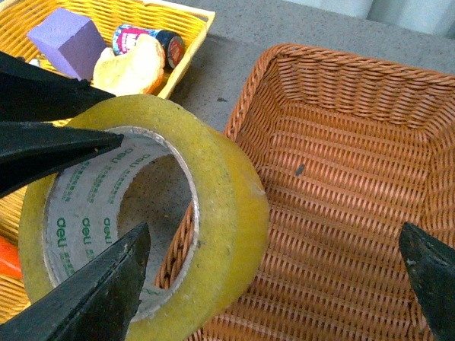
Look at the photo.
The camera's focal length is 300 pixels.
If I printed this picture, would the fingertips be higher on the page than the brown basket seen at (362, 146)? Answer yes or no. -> no
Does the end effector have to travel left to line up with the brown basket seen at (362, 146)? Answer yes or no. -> no
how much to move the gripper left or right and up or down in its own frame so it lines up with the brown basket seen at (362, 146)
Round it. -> right 12 cm and down 8 cm
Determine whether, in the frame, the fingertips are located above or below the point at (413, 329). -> above
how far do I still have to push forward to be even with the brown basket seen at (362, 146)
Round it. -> 22 cm
